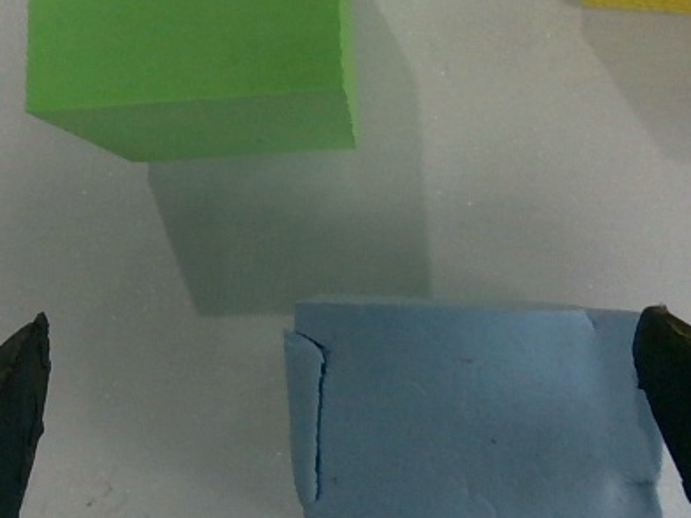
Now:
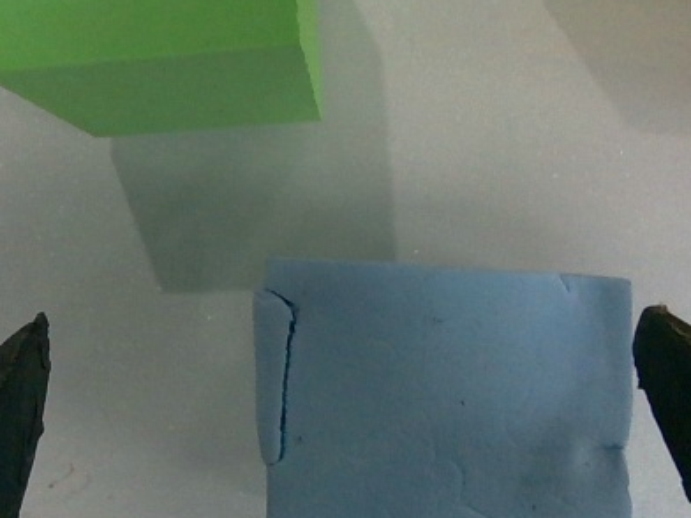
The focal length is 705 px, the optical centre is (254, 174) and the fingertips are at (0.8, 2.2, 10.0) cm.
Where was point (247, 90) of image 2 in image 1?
[287, 125]
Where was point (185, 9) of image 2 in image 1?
[229, 53]
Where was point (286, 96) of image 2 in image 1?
[324, 129]
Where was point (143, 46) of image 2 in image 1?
[189, 88]
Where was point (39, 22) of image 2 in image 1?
[87, 63]
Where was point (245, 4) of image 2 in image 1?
[289, 48]
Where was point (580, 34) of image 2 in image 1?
[618, 63]
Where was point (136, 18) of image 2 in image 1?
[181, 60]
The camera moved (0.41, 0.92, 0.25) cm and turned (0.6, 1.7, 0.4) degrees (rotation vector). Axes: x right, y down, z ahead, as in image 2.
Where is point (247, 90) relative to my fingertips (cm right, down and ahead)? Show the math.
Same point in image 1: (287, 125)
Lens distortion: small
With the camera's turn undone = (287, 125) rotated by (-0.6, -1.7, -0.4) degrees = (266, 132)
Parallax in y = 132 - 90 = 42 px
Pixels from centre = 132 - 174 = -42 px
Depth = (focal length * move down - pixels from centre * move ahead) / parallax = (705 * 0.92 - (-42) * 0.25) / 42 = (648.6 - (-10.5)) / 42 = 659.1 / 42 = 15.7 cm
Right of the camera = (x - centre x) * depth / focal length = (247 - 254) * 15.7 / 705 = -0.2 cm
Down from the camera = (y - centre y) * depth / focal length = (90 - 174) * 15.7 / 705 = -1.9 cm
From the fingertips = (right, down, depth) - fingertips = (-0.2, -1.9, 15.7) - (0.8, 2.2, 10.0) = (-1.0, -4.1, 5.7) cm
Would closing now pinch that exact spot? no
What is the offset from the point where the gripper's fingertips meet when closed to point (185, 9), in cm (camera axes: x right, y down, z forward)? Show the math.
Same point in image 1: (229, 53)
Lens distortion: small
With the camera's turn undone = (229, 53) rotated by (-0.6, -1.7, -0.4) degrees = (207, 61)
Parallax in y = 61 - 9 = 52 px
Pixels from centre = 61 - 174 = -113 px
Depth = (focal length * move down - pixels from centre * move ahead) / parallax = (705 * 0.92 - (-113) * 0.25) / 52 = (648.6 - (-28.25)) / 52 = 676.85 / 52 = 13.0 cm
Right of the camera = (x - centre x) * depth / focal length = (185 - 254) * 13.0 / 705 = -1.3 cm
Down from the camera = (y - centre y) * depth / focal length = (9 - 174) * 13.0 / 705 = -3.0 cm
From the fingertips = (right, down, depth) - fingertips = (-1.3, -3.0, 13.0) - (0.8, 2.2, 10.0) = (-2.1, -5.2, 3.0) cm
Would closing now pinch that exact spot? no
